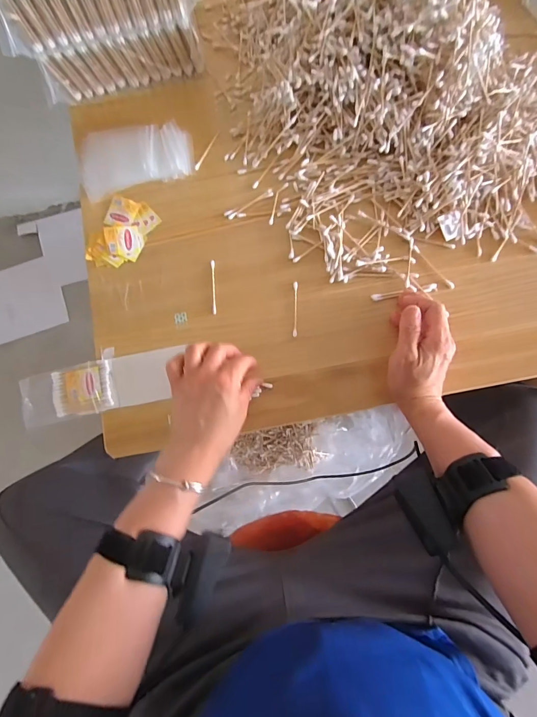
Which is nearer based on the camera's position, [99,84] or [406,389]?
[406,389]

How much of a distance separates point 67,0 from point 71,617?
0.619 meters

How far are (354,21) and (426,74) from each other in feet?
0.352

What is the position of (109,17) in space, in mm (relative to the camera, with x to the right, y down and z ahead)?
(-193, -414, 434)

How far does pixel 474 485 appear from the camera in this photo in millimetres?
303

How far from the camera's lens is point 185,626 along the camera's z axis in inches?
12.41

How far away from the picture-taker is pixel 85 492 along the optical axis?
53.0 centimetres

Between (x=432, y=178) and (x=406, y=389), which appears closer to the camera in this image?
(x=406, y=389)

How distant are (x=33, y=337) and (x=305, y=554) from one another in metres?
0.976

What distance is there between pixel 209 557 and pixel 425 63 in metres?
0.590

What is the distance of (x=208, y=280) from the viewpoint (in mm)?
466

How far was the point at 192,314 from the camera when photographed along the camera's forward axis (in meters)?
0.462

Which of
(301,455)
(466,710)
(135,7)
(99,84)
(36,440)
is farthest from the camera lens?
(36,440)

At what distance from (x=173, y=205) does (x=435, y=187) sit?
0.343m

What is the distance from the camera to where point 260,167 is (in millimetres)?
490

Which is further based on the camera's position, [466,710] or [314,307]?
[314,307]

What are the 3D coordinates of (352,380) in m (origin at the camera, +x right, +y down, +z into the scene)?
(0.101, 0.026, 0.431)

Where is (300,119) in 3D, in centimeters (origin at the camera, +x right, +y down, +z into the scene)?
(4.2, -31.5, 47.2)

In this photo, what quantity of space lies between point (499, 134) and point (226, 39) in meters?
0.402

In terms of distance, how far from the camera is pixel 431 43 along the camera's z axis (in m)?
0.409

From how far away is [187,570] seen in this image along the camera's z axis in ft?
1.015

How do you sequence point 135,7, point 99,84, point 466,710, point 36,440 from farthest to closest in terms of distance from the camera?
point 36,440, point 99,84, point 135,7, point 466,710

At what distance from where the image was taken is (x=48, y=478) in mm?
529
